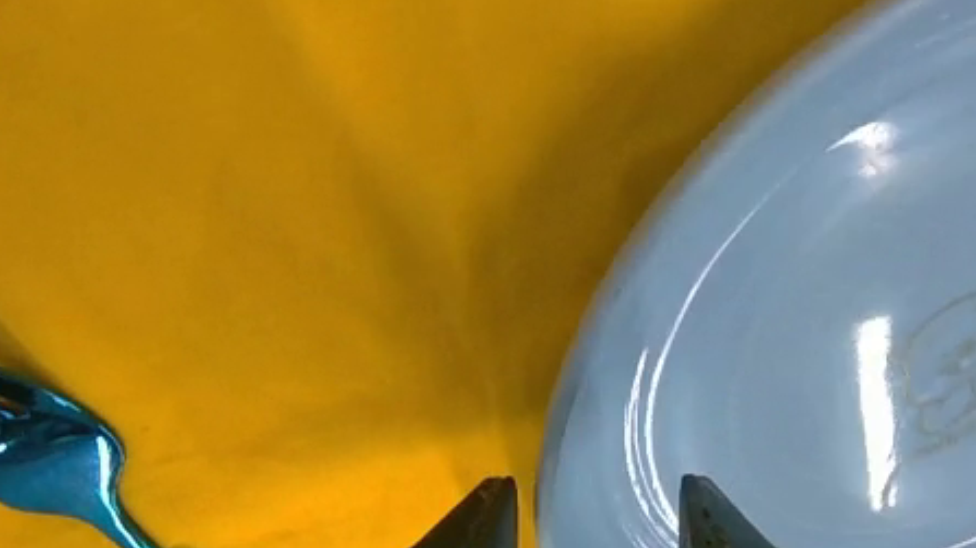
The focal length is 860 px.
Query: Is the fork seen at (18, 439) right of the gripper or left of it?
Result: Left.
